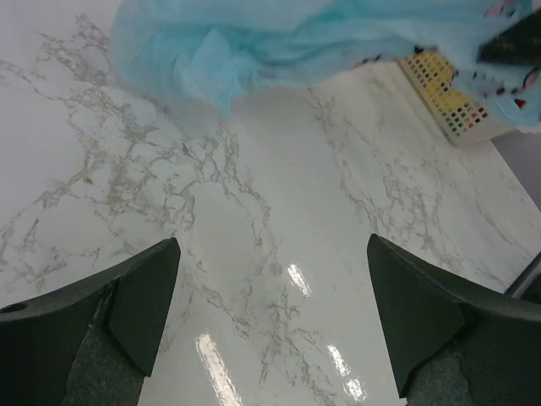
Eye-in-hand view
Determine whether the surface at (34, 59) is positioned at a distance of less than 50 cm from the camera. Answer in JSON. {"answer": true}
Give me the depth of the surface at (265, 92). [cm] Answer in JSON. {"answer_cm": 41.2}
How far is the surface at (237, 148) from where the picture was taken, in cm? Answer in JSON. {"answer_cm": 35.3}
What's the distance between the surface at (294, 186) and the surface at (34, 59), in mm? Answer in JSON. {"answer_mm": 269}
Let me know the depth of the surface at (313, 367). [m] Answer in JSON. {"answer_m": 0.287}
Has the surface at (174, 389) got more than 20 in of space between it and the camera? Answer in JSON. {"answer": false}
